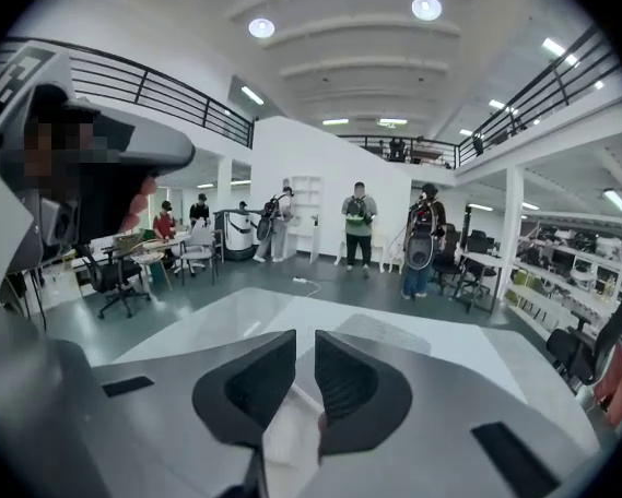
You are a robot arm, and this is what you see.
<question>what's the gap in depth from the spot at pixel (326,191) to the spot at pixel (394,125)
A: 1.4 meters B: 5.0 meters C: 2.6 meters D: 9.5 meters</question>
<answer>C: 2.6 meters</answer>
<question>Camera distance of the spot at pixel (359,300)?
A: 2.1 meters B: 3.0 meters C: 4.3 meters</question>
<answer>A: 2.1 meters</answer>
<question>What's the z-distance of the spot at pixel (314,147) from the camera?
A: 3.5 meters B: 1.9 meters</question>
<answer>A: 3.5 meters</answer>
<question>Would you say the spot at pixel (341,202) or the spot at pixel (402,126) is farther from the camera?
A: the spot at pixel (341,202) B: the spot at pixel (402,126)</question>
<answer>B: the spot at pixel (402,126)</answer>
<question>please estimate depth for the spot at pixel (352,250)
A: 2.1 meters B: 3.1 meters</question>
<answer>B: 3.1 meters</answer>
